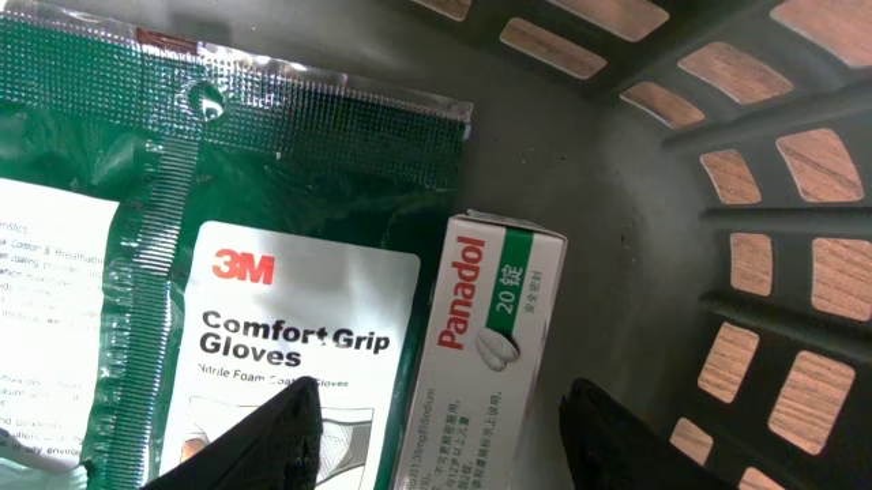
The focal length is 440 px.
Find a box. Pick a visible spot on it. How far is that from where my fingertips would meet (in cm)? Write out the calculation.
Where the fingertips would meet: pixel (435, 402), depth ≈ 9.5 cm
Box: pixel (500, 266), depth ≈ 8.8 cm
Ahead = object depth − fingertip depth = 8.8 − 9.5 = -0.7 cm
Right of the fingertips ≈ 1.3 cm
Down from the fingertips ≈ -3.0 cm
Total distance = √(ahead² + right² + down²) = √((-0.7)² + 1.3² + (-3.0)²) = 3.3 cm
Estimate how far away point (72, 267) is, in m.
0.12
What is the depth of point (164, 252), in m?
0.12
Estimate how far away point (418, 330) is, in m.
0.13
